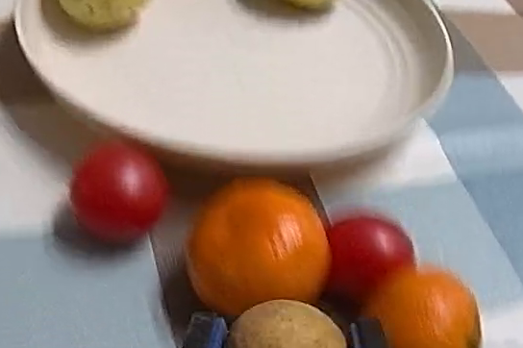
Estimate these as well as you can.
(1) Wider than 6cm? I mean the red tomato at (118, 195). Yes or no?
Solution: No.
(2) Compute the depth of the red tomato at (118, 195) in camera coordinates. Measure in centimeters.
Solution: Roughly 17.5cm.
(3) Give the depth of the orange at (257, 242) relative to the camera. Measure in centimeters.
Solution: Roughly 16.1cm.
(4) Please tell me the depth of the cream plate as seen from the camera. Measure in centimeters.
Solution: Roughly 25.5cm.
